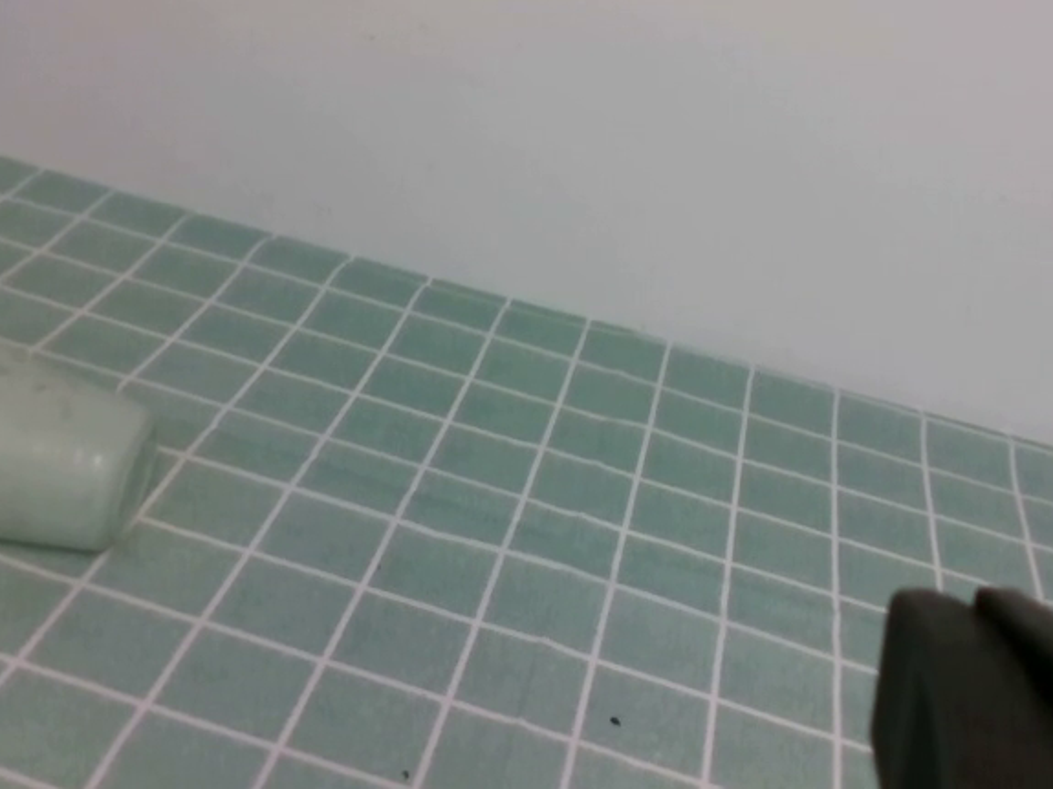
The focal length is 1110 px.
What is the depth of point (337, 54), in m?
0.589
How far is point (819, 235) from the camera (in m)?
0.585
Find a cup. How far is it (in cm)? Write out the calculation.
Location: (22, 458)
Edges: (23, 542), (51, 365)
Size in the image = sqrt((51 - 23)^2 + (542 - 365)^2) = 179 px
Real size: about 7.1 cm
Distance = focal length * real size / size in the image = 1110 * 7.1 / 179 = 44.0 cm
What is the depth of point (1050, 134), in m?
0.531
